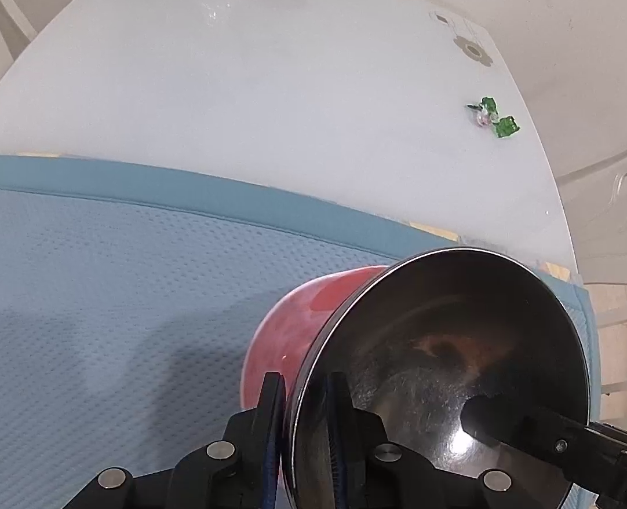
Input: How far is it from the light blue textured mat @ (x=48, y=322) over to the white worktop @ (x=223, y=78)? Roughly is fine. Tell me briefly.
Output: Estimated: 0.26 m.
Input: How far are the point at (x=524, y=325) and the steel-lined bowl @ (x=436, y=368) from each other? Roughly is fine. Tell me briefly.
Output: Approximately 0.04 m.
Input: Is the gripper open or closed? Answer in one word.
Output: Open
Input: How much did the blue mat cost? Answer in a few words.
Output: Can't tell from the photo.
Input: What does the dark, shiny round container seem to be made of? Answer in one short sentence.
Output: It seems to be made of metal.
